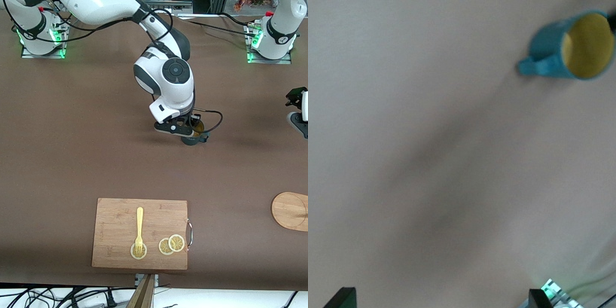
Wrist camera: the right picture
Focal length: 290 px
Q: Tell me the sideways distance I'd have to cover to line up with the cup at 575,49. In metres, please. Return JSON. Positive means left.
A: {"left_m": -0.178}
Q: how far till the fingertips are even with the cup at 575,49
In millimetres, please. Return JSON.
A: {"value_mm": 285}
